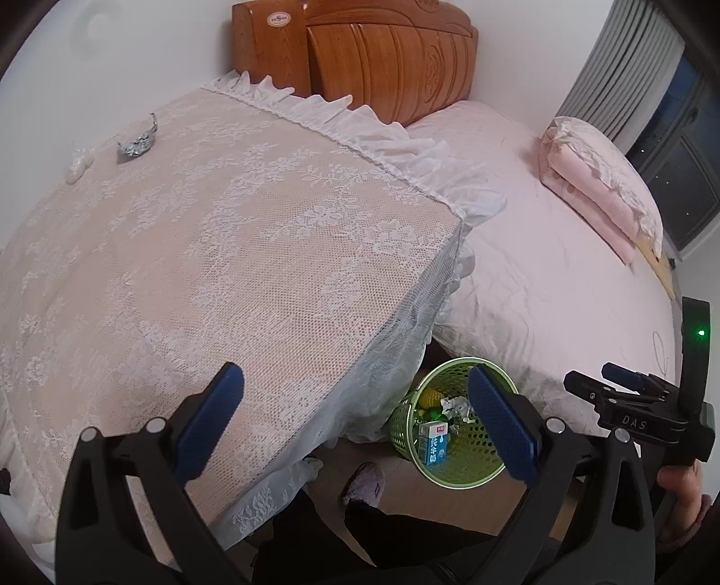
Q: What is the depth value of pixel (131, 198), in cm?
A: It's 24.7 cm away.
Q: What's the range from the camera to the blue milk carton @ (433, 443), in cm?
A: Somewhere near 58.9 cm.
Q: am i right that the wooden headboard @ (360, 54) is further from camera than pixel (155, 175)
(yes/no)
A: yes
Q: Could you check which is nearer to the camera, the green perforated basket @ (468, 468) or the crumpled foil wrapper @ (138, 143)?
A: the crumpled foil wrapper
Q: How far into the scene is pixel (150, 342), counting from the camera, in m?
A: The camera is 0.178 m from pixel (150, 342).
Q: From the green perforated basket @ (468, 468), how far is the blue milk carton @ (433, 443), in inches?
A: About 4.8 in apart.
